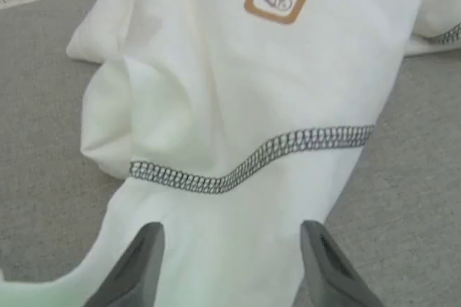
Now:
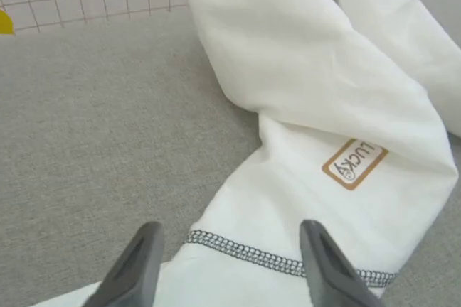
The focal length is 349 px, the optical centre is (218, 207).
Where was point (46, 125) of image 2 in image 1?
hidden
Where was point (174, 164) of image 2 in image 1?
hidden
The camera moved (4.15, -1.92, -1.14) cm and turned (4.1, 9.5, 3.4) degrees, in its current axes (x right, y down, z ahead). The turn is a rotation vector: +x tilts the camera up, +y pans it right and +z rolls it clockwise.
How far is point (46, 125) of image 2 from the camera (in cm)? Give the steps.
In image 1: hidden, so can't triangulate
Estimated depth ≈ 22.8 cm
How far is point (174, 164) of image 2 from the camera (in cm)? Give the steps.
In image 1: hidden, so can't triangulate
Estimated depth ≈ 21.2 cm
